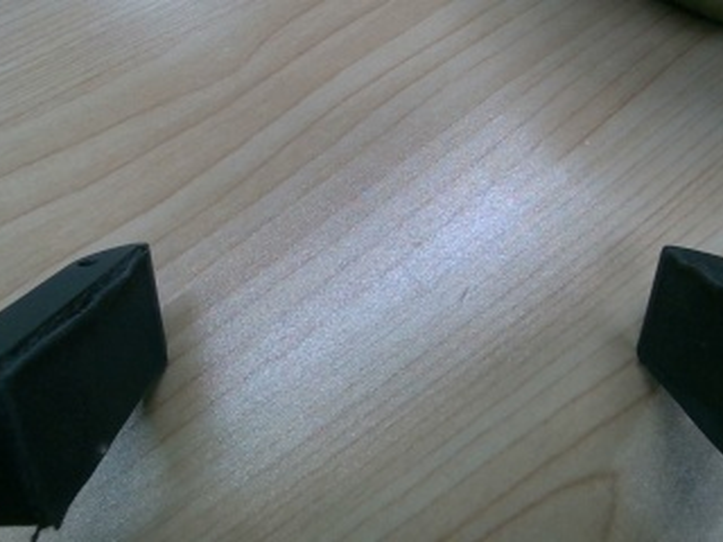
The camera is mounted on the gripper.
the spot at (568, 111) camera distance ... 0.122 meters
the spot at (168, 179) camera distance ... 0.115 meters
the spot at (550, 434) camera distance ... 0.095 meters
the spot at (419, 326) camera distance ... 0.102 meters
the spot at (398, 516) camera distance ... 0.090 meters
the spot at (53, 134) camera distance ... 0.120 meters
